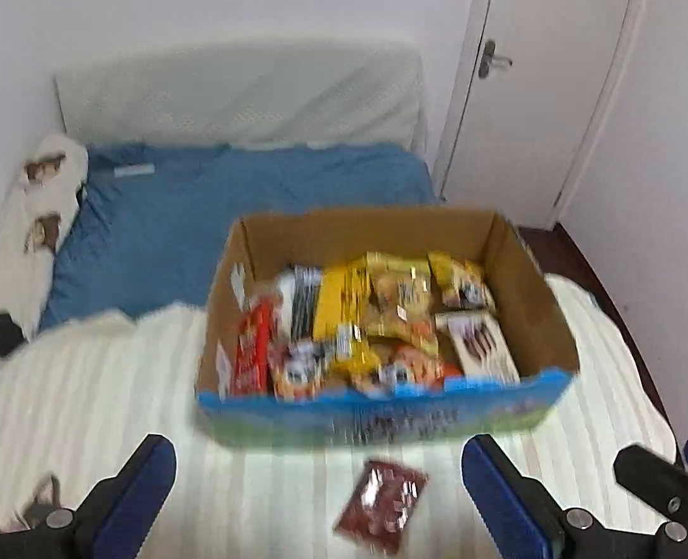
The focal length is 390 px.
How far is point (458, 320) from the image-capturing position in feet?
1.547

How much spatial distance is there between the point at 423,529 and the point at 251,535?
0.541ft

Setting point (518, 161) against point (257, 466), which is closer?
point (257, 466)

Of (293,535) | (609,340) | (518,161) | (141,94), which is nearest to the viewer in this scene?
(293,535)

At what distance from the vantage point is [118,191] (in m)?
1.227

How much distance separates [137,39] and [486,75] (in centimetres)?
146.2

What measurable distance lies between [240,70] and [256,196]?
57.0cm

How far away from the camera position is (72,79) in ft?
3.805

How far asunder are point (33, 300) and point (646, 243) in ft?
7.721

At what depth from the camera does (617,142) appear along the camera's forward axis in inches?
59.92

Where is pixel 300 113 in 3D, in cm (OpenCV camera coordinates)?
(-16.9, -68.8, 150.3)

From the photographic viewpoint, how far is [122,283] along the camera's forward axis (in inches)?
37.54

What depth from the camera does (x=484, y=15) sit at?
1.307 metres

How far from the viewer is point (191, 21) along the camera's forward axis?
3.962 ft

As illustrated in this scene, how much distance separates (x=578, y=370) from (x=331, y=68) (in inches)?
57.15

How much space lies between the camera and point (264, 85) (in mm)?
1408

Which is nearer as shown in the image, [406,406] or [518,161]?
[406,406]

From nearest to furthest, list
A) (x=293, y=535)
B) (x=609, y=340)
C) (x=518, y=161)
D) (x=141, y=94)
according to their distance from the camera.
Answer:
(x=293, y=535), (x=609, y=340), (x=141, y=94), (x=518, y=161)

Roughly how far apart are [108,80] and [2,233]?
76.1 centimetres

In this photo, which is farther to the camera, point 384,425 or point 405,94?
point 405,94

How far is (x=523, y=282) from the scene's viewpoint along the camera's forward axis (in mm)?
463

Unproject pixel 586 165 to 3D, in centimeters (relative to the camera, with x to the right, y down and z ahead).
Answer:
(131.2, -65.7, 176.2)

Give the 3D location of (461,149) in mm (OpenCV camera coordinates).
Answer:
(553, -622, 1719)
